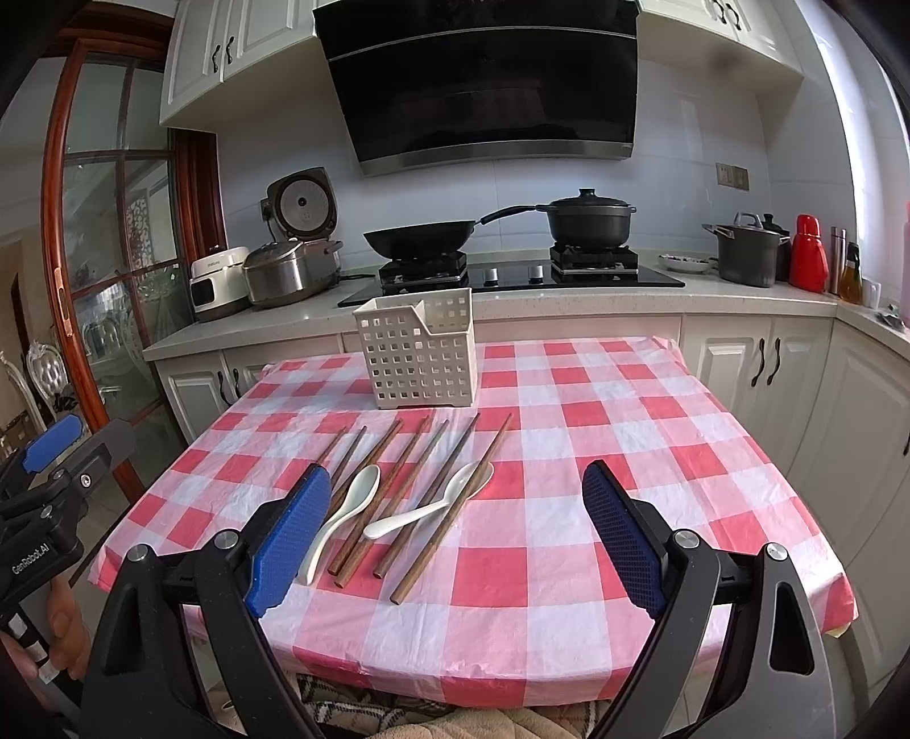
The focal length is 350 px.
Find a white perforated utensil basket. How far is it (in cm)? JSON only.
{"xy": [418, 337], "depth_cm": 44.1}
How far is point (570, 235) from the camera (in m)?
0.800
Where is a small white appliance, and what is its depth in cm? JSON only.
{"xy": [219, 291], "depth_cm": 93.9}
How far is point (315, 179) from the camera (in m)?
0.982
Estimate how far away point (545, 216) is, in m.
1.101
